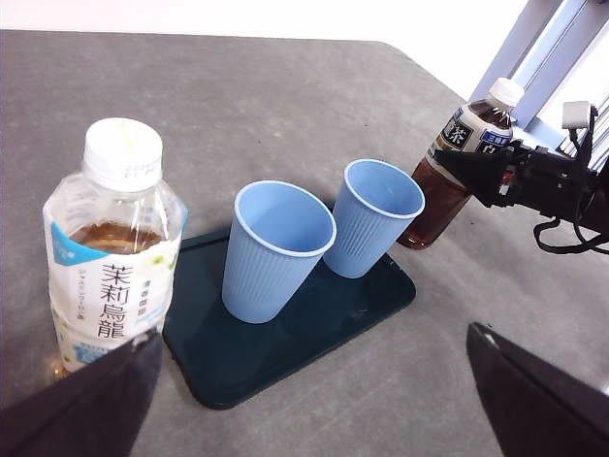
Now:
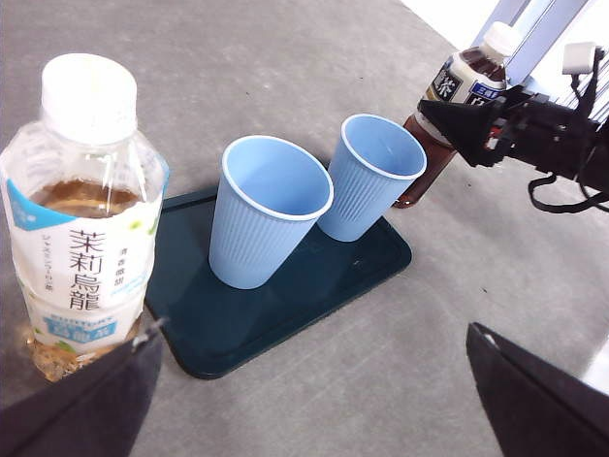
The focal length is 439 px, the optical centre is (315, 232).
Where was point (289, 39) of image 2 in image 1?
[298, 91]
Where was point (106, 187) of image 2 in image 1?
[134, 229]
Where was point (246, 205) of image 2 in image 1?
[256, 243]
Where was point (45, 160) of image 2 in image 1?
[84, 206]
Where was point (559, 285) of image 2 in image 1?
[564, 320]
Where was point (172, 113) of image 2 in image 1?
[189, 161]
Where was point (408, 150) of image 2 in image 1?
[408, 192]
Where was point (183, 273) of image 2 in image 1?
[198, 308]
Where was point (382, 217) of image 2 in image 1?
[386, 255]
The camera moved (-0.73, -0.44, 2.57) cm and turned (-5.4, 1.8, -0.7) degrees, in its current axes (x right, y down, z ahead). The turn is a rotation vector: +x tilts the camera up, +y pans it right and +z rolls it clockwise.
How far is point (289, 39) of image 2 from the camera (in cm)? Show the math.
Same point in image 1: (298, 91)
Lens distortion: small
Corrected for the turn = (298, 91) rotated by (5.4, -1.8, 0.7) degrees = (285, 43)
Disparity in x = 285 - 289 = -4 px, too small to triangulate
Depth by eye: about 70.6 cm
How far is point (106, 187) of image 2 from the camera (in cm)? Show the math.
Same point in image 1: (134, 229)
Lens distortion: small
Corrected for the turn = (134, 229) rotated by (5.4, -1.8, 0.7) degrees = (117, 185)
Disparity in x = 117 - 106 = 11 px
Pixels from centre = 117 - 315 = -198 px
Depth = (focal length * move right - pixels from centre * move ahead) / disparity = (439 * (-0.73) - (-198) * 2.57) / 11 = (-320.47 - (-508.86)) / 11 = 188.39 / 11 = 17.1 cm
